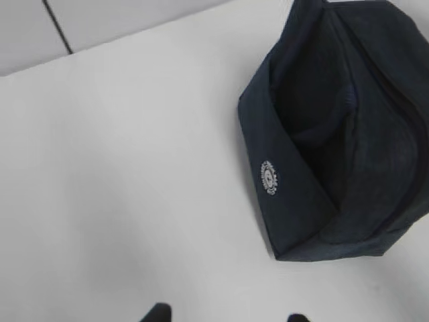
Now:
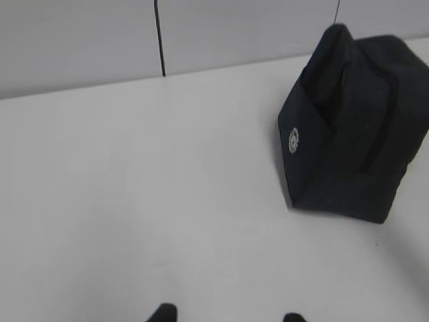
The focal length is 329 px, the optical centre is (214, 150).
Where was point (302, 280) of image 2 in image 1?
out of view
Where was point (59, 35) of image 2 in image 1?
out of view
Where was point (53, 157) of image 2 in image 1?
out of view
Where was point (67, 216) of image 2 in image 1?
out of view
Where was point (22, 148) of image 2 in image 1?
out of view
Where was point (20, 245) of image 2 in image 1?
out of view
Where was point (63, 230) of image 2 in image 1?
out of view
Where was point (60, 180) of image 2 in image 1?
out of view
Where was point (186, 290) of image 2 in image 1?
out of view
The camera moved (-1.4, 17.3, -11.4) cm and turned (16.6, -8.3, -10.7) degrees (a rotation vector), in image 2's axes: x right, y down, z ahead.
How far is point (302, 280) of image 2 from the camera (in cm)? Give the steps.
Same point in image 1: out of view, so can't triangulate
Depth by eye ≈ 36.9 cm
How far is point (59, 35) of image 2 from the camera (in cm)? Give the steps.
Same point in image 1: out of view, so can't triangulate
Depth by eye ≈ 54.9 cm
